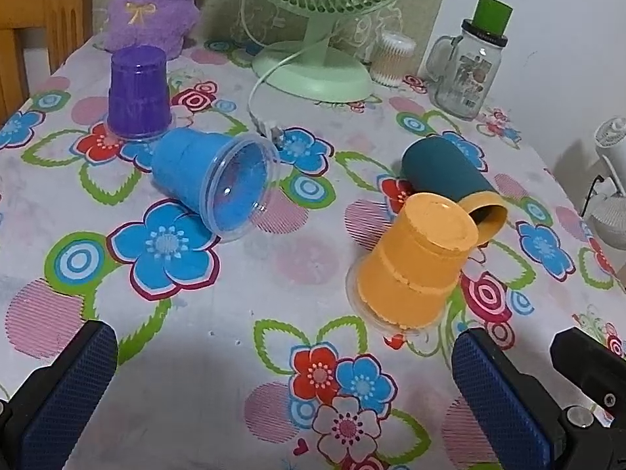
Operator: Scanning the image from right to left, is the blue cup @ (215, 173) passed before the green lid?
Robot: no
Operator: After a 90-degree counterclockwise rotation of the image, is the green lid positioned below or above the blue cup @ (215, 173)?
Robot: above
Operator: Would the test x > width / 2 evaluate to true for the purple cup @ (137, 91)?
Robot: no
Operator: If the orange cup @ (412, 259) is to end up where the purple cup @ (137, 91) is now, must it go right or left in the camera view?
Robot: left
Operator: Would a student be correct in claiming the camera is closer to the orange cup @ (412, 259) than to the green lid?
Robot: yes
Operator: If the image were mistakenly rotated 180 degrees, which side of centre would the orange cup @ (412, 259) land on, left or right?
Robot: left
